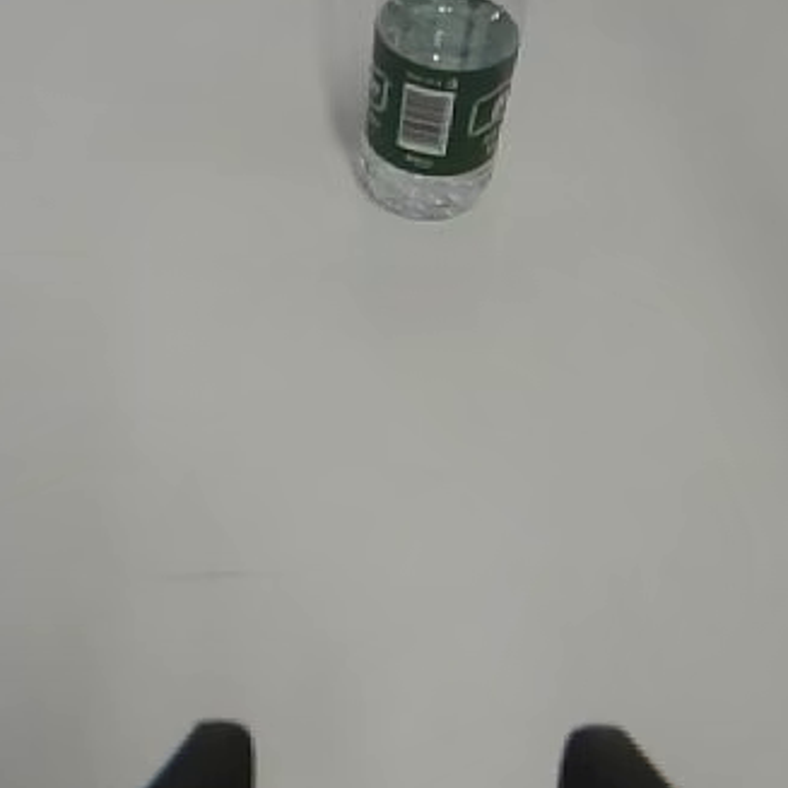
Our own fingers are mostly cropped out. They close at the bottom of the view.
Q: How far do the arm's fingertips sit from the bottle at [439, 90], in centimetres?
A: 41.1 centimetres
